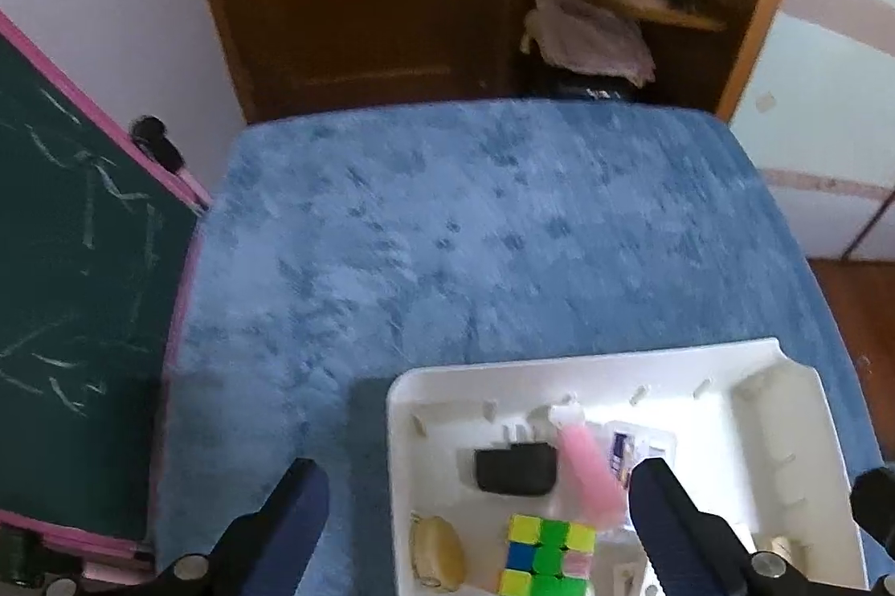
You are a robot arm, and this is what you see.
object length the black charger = 5.8 centimetres.
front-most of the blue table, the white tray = The white tray.
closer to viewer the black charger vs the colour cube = The colour cube.
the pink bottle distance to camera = 31.0 centimetres.
